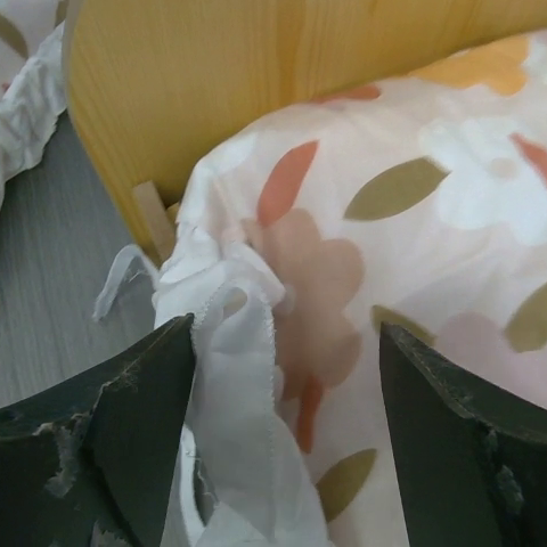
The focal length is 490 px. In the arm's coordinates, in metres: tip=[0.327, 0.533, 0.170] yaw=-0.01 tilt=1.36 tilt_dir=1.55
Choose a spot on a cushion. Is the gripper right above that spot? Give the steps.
Cushion: at (512, 202)
Where the gripper would land: (280, 377)
Gap right in the image ≈ 0.079 m
Gap up in the image ≈ 0.048 m
Image right, in the arm's axes = (cos(yaw), sin(yaw)) = (cos(-0.01), sin(-0.01)) = (1.000, -0.010)
Image up, in the arm's axes = (-sin(yaw), cos(yaw)) = (0.010, 1.000)
Move = gap right × image right + gap up × image up = 0.079 × (1.000, -0.010) + 0.048 × (0.010, 1.000) = (0.079, 0.047) m
New position = tip + move = (0.327, 0.533) + (0.079, 0.047) = (0.406, 0.580) m
Distance to move = √(0.079² + 0.047²) = 0.092 m
Lined up (within 0.02 m)? 0.092 ≥ 0.02, so no
